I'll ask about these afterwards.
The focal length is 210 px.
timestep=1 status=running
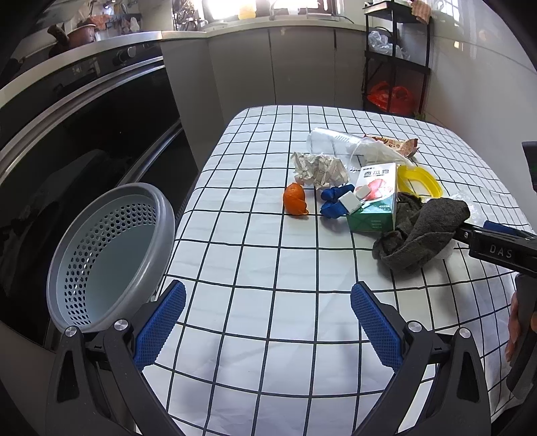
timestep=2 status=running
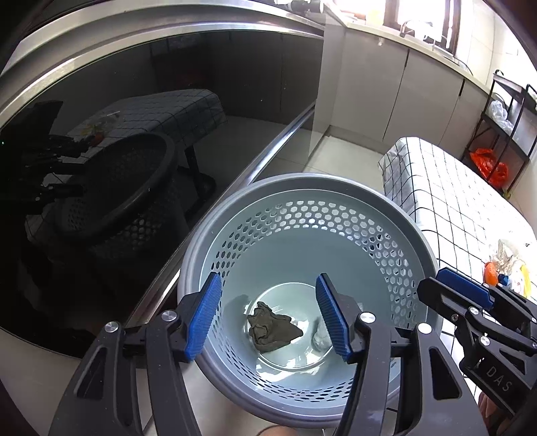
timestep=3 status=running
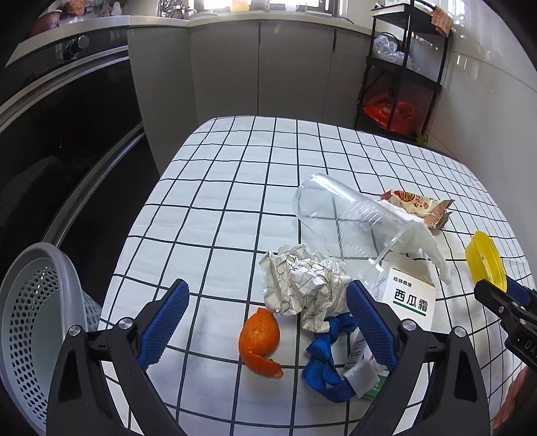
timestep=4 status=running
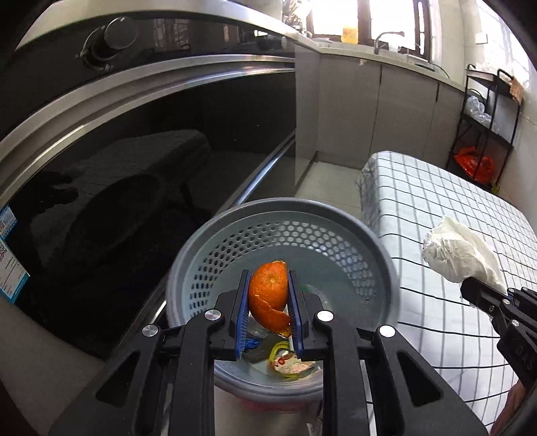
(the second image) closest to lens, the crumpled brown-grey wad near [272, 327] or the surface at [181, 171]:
the surface at [181, 171]
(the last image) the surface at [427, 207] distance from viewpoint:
13 inches
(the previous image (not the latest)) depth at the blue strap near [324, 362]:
4 inches
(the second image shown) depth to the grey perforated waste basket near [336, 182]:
10 inches
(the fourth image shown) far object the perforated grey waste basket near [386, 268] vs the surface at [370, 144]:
the surface at [370, 144]
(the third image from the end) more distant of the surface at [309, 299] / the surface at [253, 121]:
the surface at [309, 299]
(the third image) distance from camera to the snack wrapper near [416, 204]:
8 inches
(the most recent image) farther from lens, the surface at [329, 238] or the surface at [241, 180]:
the surface at [241, 180]
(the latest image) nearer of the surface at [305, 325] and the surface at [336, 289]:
the surface at [305, 325]
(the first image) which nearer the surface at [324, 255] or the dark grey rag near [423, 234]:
the dark grey rag near [423, 234]
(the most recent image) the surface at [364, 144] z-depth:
44 inches
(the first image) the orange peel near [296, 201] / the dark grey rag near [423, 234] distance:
6 inches
